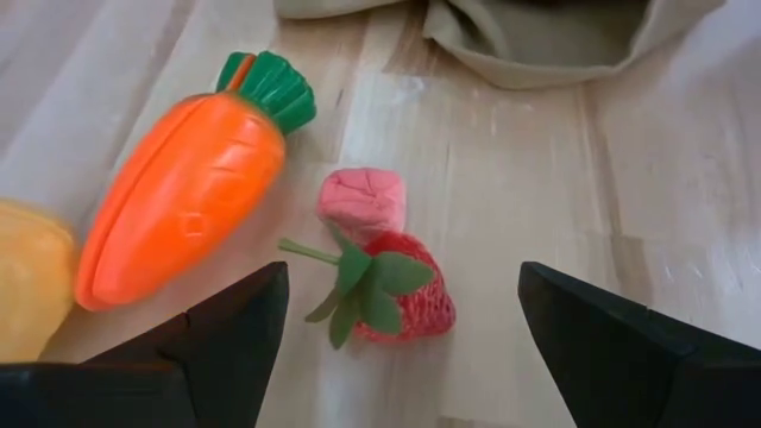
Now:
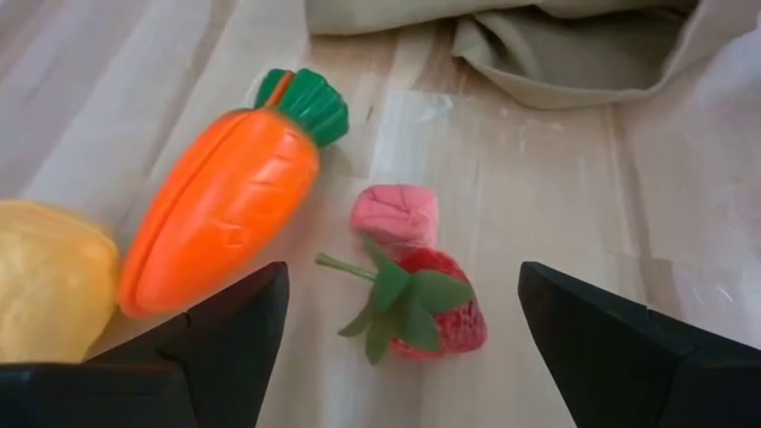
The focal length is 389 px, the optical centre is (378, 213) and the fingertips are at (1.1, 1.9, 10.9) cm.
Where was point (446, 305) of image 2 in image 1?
[407, 287]
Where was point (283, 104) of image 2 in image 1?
[244, 88]
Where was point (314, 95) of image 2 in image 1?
[276, 79]
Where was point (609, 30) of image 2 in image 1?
[581, 8]
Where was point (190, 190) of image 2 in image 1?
[147, 179]
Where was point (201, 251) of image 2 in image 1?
[161, 241]
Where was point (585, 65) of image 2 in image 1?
[555, 44]
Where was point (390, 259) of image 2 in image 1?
[354, 243]
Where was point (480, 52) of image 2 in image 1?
[451, 33]
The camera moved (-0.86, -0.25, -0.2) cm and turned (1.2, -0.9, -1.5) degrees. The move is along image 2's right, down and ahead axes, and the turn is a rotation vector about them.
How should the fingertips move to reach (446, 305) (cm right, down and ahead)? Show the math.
Match in image 1: (407, 287)
Lens distortion: small
Without the rotation = (407, 287) rotated by (-1.2, 0.9, 1.5) degrees = (411, 296)
Shift in x = 411 - 446 = -35 px
Pixels from centre = 411 - 378 = 33 px
Depth = (focal length * move right - pixels from centre * move ahead) / shift = (389 * (-0.86) - 33 * (-0.2)) / (-35) = (-334.54 - (-6.6)) / (-35) = -327.94 / (-35) = 9.4 cm
Right of the camera = (x - centre x) * depth / focal length = (446 - 378) * 9.4 / 389 = 1.6 cm
Down from the camera = (y - centre y) * depth / focal length = (305 - 213) * 9.4 / 389 = 2.2 cm
From the fingertips = (right, down, depth) - fingertips = (1.6, 2.2, 9.4) - (1.1, 1.9, 10.9) = (0.5, 0.3, -1.5) cm
Would the fingertips close on that exact spot? yes
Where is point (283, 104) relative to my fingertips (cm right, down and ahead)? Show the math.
Match in image 1: (244, 88)
Lens distortion: small
Without the rotation = (244, 88) rotated by (-1.2, 0.9, 1.5) degrees = (255, 94)
Shift in x = 255 - 283 = -28 px
Pixels from centre = 255 - 378 = -123 px
Depth = (focal length * move right - pixels from centre * move ahead) / shift = (389 * (-0.86) - (-123) * (-0.2)) / (-28) = (-334.54 - 24.6) / (-28) = -359.14 / (-28) = 12.8 cm
Right of the camera = (x - centre x) * depth / focal length = (283 - 378) * 12.8 / 389 = -3.1 cm
Down from the camera = (y - centre y) * depth / focal length = (104 - 213) * 12.8 / 389 = -3.6 cm
From the fingertips = (right, down, depth) - fingertips = (-3.1, -3.6, 12.8) - (1.1, 1.9, 10.9) = (-4.2, -5.5, 1.9) cm
Would the fingertips close on that exact spot? no
